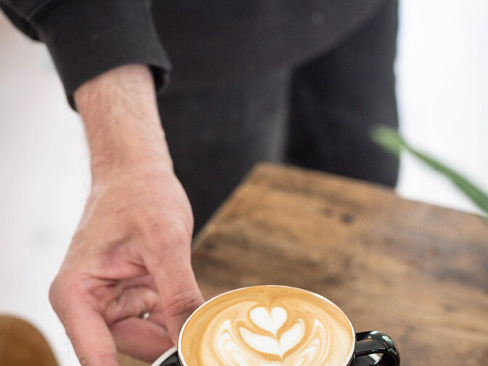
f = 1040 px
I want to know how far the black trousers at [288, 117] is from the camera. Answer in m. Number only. 1.180
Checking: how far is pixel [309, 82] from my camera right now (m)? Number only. 1.119
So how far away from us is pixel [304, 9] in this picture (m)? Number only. 0.993
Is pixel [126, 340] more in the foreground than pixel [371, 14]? Yes.
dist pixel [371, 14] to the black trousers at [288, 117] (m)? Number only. 0.165
